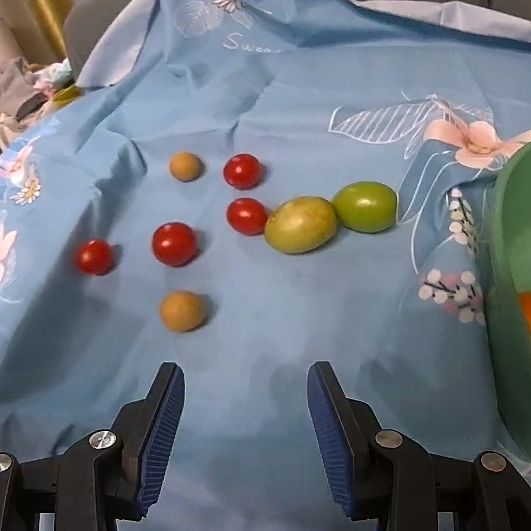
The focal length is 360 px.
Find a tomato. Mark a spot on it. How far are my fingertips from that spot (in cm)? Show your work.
Where the fingertips would meet: pixel (252, 377), depth ≈ 12.9 cm
Tomato: pixel (174, 239), depth ≈ 24.1 cm
Ahead = object depth - fingertip depth = 24.1 - 12.9 = 11.2 cm
Right of the fingertips ≈ -5.2 cm
Down from the fingertips ≈ -6.3 cm
Total distance = sqrt(ahead^2 + right^2 + down^2) = sqrt(11.2^2 + (-5.2)^2 + (-6.3)^2) = 13.9 cm
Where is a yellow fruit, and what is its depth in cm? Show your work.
Location: (184, 308)
Edges: (158, 311), (205, 311)
Size in pixels = 205 - 158 = 47 px
Actual size ≈ 2.8 cm
Distance from the camera = focal length * actual size / size in pixels = 360 * 2.8 / 47 = 21.4 cm
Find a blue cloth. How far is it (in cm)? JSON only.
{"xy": [337, 93], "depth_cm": 33.0}
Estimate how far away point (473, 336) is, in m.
0.137
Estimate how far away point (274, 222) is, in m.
0.222
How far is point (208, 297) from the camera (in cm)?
23.2
